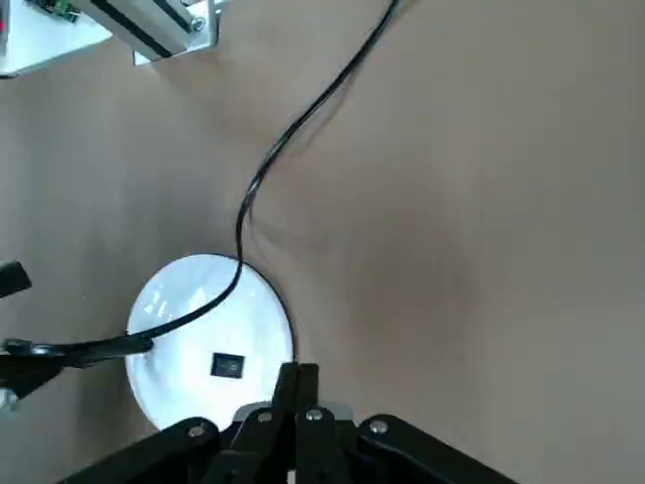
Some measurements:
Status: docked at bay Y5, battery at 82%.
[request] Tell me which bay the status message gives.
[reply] The status message gives bay Y5.
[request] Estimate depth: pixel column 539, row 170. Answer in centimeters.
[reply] 23.1
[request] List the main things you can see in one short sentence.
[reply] I can see a round white object with a small dark rectangle on it, a black cable, a black gripper and some metal framing.
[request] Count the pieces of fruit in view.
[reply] There are no pieces of fruit in view.
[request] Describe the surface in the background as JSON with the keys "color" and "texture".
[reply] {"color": "brownish beige", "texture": "smooth"}
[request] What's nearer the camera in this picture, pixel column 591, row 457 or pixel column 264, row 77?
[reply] pixel column 591, row 457
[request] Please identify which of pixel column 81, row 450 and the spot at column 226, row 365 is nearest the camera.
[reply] spot at column 226, row 365
